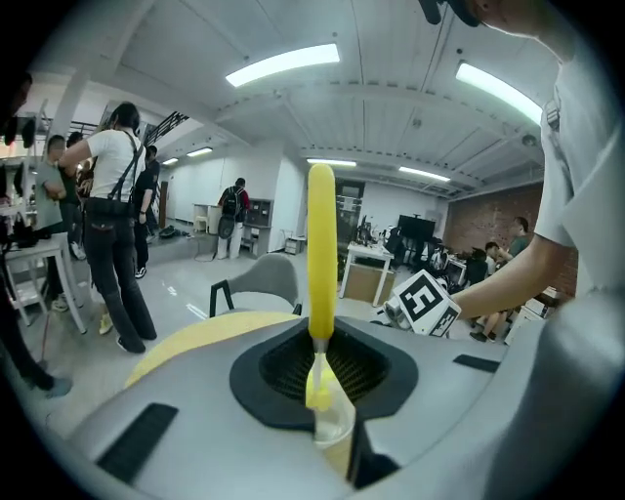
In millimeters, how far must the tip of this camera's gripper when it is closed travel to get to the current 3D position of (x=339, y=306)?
2054

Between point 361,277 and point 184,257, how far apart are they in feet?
10.703

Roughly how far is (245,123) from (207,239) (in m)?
2.611

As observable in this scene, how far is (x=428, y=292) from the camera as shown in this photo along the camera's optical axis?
0.177 meters

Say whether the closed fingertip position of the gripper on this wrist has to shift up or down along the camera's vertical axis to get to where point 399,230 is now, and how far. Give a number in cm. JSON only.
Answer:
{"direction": "up", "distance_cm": 34.2}

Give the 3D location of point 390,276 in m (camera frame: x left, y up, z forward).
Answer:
(-1.074, -0.425, 1.947)

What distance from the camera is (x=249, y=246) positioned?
3155 millimetres

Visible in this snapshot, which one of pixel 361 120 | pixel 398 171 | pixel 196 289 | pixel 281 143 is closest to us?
pixel 196 289

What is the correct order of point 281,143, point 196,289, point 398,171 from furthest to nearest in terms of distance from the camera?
point 398,171
point 281,143
point 196,289

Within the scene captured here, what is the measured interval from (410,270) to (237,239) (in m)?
4.822

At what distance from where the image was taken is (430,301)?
0.167m

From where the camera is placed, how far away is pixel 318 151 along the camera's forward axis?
3.429 metres

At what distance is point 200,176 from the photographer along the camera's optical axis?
362.5cm

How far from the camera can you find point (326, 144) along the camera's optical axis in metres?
3.150

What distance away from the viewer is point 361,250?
1.930 m

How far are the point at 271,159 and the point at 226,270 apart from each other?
259.4 cm

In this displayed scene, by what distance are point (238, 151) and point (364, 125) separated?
308.6 cm

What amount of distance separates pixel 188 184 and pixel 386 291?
6.151m

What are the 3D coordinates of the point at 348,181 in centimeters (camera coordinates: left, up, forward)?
(-117.7, 232.0, 486.7)

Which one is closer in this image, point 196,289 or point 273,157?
point 196,289

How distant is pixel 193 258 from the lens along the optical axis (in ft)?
8.043

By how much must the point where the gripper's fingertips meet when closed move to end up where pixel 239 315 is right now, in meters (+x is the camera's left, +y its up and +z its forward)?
(0.252, -0.172, 0.317)

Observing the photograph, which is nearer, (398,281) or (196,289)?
(196,289)

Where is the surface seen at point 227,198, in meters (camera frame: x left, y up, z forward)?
(1.665, 0.922, 2.499)

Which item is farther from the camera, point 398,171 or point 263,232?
point 398,171

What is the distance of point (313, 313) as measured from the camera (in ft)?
0.256

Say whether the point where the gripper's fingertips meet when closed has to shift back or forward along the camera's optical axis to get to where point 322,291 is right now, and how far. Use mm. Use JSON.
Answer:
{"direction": "back", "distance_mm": 35}
